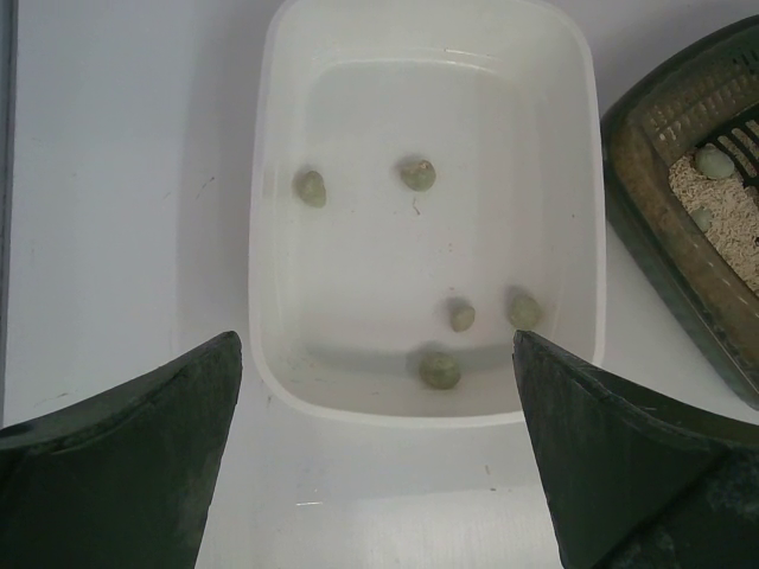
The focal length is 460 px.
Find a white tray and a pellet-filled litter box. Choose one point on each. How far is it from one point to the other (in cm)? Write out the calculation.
White tray: pixel (478, 88), depth ≈ 45.9 cm
Pellet-filled litter box: pixel (696, 103), depth ≈ 40.7 cm
Offset in the image plane ≈ 18.8 cm
Depth offset = 45.9 - 40.7 = 5.2 cm
Total distance = sqrt(offset in the image plane^2 + depth offset^2) = sqrt(18.8^2 + 5.2^2) = 19.5 cm
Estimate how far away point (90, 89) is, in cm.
43.4
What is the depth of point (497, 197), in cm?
44.7
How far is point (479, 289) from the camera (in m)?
0.43
